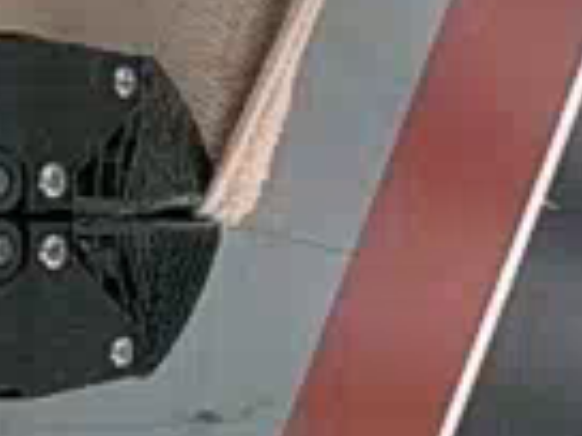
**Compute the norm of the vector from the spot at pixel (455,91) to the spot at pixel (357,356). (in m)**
0.74

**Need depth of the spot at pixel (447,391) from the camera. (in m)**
2.92

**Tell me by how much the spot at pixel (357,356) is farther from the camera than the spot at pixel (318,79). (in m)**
0.47

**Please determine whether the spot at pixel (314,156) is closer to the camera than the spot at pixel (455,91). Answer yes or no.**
Yes.

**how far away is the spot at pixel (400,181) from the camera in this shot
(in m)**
2.34

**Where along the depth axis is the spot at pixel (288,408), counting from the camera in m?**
2.30

